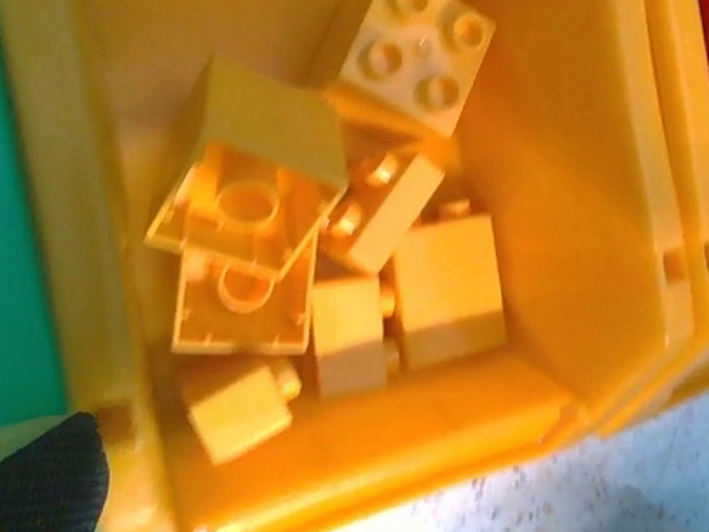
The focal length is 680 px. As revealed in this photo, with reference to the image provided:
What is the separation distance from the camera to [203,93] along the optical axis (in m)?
0.142

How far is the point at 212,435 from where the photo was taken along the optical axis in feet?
0.511

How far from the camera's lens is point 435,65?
158mm

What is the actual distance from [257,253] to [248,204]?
13 mm

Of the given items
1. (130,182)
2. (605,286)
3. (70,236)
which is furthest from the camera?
(130,182)

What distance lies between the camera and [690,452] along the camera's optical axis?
247mm

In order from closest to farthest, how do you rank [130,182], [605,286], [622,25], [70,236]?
[70,236] < [622,25] < [605,286] < [130,182]

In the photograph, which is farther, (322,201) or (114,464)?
(322,201)

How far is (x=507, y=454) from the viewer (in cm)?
17.6

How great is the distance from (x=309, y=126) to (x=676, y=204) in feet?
0.261

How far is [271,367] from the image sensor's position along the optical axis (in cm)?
16.5

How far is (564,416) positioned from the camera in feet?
0.571

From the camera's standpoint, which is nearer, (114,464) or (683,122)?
(114,464)

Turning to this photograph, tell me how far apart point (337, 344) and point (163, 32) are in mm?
92

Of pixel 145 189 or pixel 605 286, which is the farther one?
pixel 145 189

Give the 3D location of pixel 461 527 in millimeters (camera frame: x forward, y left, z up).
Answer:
(219, -34, -82)

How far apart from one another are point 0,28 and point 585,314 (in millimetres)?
133

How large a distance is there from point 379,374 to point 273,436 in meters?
0.033

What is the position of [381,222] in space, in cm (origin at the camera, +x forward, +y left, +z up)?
(16.6, -0.7, 1.1)

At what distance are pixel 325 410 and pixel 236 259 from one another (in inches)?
1.96

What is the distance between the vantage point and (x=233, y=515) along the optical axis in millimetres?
149

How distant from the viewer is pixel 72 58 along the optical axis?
0.332 ft

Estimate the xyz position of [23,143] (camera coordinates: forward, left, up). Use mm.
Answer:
(100, 47, 18)
